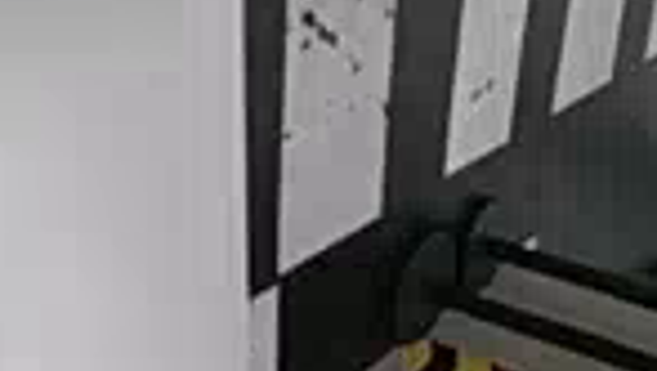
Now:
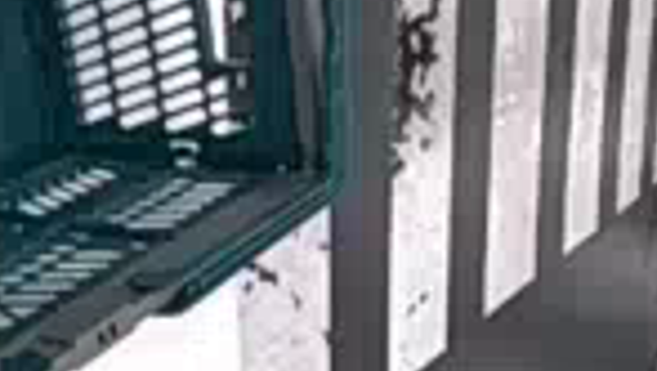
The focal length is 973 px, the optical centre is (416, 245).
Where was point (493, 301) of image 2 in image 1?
[563, 100]
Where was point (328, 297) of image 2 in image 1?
[389, 68]
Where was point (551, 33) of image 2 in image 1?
out of view
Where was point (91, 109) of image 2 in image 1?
out of view
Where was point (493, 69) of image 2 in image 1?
out of view
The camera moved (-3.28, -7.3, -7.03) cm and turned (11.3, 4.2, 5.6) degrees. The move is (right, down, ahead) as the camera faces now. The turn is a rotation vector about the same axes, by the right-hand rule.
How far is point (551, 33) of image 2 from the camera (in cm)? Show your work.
In image 1: out of view, so can't triangulate
Estimated depth ≈ 359.8 cm
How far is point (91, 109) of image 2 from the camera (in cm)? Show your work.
In image 1: out of view, so can't triangulate
Estimated depth ≈ 46.9 cm
